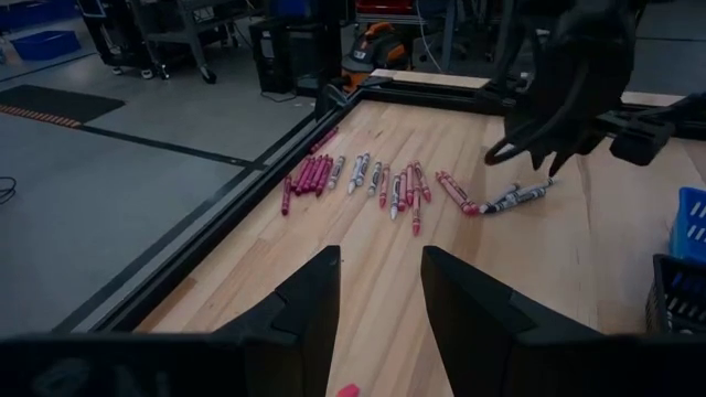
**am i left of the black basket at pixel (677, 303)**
yes

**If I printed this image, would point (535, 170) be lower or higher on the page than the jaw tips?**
higher

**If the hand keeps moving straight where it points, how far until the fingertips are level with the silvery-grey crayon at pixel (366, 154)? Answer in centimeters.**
around 43 centimeters

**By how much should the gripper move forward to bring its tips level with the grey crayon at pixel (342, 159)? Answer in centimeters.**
around 43 centimeters

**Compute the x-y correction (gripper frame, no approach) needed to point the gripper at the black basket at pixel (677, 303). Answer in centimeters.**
26 centimeters right, 13 centimeters down

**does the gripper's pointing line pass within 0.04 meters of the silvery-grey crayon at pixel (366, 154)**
no

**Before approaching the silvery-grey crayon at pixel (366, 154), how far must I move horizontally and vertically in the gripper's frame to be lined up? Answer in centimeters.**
1 centimeter right and 6 centimeters down

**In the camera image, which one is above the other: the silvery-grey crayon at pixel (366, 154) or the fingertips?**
the silvery-grey crayon at pixel (366, 154)

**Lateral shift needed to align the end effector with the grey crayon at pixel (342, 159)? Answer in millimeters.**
31 millimeters left

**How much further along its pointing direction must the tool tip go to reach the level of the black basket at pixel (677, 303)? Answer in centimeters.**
around 16 centimeters

